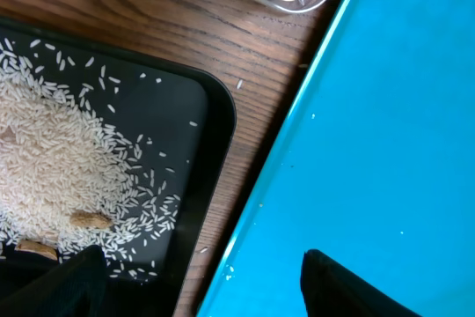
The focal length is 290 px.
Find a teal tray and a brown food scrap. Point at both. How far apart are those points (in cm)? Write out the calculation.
Teal tray: pixel (369, 193), depth ≈ 21.6 cm
Brown food scrap: pixel (26, 246), depth ≈ 20.4 cm
Gap across the image ≈ 25.6 cm
Depth gap = 21.6 − 20.4 = 1.2 cm
Total distance = √(gap across the image² + depth gap²) = √(25.6² + 1.2²) = 25.6 cm
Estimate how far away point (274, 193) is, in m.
0.209
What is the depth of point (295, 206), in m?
0.215
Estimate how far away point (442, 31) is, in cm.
17.4
